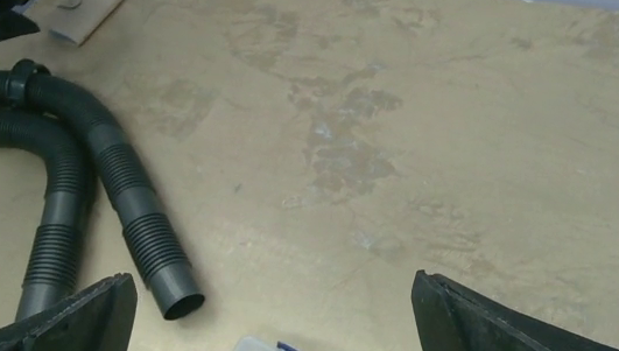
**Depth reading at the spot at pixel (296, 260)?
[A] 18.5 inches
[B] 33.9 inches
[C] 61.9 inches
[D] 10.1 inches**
A

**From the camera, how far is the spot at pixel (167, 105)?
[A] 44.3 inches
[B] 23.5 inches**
B

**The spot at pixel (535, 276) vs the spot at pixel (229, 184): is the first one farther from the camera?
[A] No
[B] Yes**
A

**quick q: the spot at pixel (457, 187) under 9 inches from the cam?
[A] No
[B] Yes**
A

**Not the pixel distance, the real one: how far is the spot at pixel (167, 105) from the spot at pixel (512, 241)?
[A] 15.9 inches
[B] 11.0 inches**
A

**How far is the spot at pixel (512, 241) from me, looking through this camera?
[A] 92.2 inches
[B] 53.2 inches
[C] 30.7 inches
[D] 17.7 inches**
D

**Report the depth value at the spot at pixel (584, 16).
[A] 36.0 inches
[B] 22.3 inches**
B

